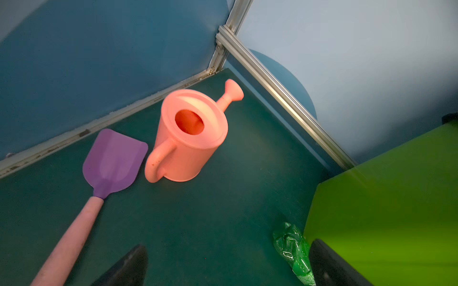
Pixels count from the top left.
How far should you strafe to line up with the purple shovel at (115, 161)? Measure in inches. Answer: Left 6.6 inches.
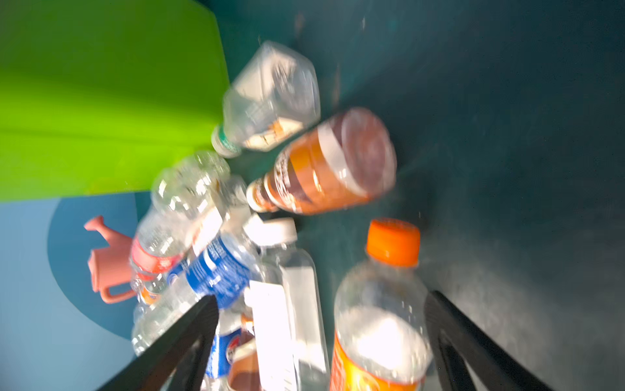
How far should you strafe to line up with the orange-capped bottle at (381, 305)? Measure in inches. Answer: Right 1.5 inches.
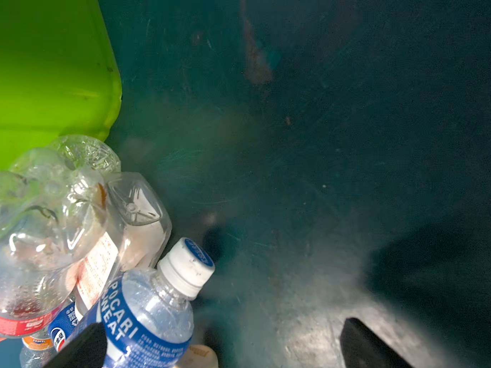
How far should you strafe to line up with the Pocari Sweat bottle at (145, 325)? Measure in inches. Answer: Left 1.4 inches.
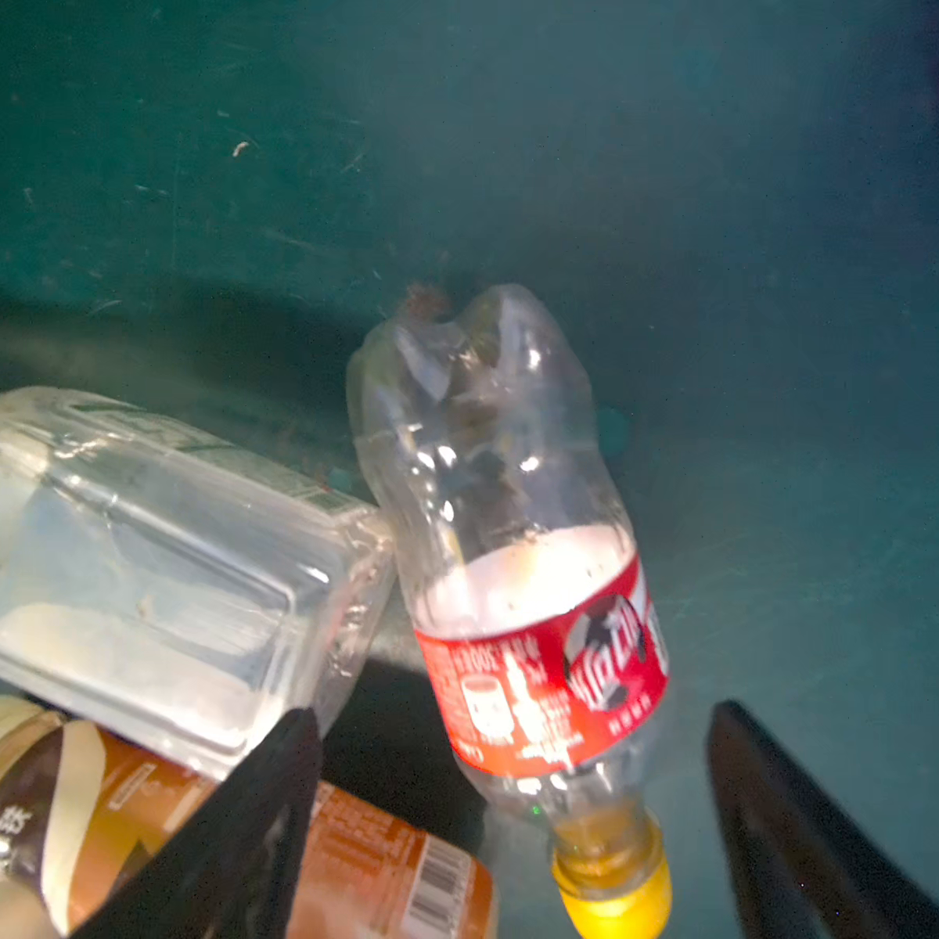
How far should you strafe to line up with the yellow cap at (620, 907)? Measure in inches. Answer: Right 1.1 inches.
